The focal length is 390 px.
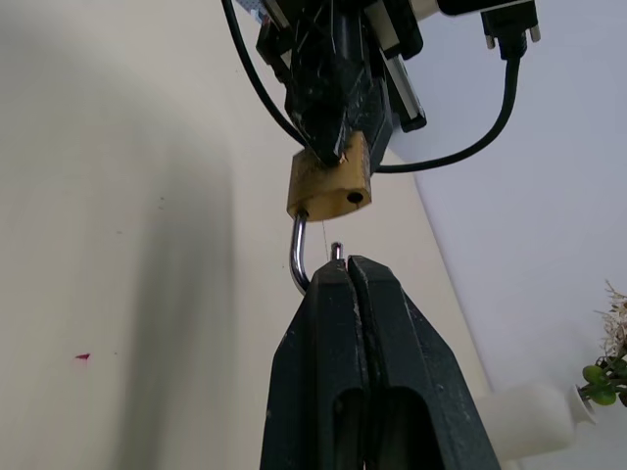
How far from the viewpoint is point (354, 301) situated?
0.07 m

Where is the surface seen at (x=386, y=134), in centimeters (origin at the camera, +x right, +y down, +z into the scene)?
(2.6, -3.5, 14.0)

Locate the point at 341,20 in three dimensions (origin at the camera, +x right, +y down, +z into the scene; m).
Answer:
(0.009, -0.069, 0.124)

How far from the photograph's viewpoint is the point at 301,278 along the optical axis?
118 mm

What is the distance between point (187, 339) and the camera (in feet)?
0.79

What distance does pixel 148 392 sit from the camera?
0.20 metres

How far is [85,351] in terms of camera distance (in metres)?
0.19

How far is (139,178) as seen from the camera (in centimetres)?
27.3

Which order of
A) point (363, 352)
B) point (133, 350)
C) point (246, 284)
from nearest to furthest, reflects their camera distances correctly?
1. point (363, 352)
2. point (133, 350)
3. point (246, 284)

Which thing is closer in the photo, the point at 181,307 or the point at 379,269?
the point at 379,269

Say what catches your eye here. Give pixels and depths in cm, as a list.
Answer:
- silvery shackle (297,258): 12.3 cm

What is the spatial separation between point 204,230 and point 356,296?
24.0cm

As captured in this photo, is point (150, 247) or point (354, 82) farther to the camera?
point (150, 247)

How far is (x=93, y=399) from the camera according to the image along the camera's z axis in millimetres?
182

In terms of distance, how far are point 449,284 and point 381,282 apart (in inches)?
27.59

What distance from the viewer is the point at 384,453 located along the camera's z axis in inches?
2.44

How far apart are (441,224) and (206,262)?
0.62 metres

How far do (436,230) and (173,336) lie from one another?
67.1cm
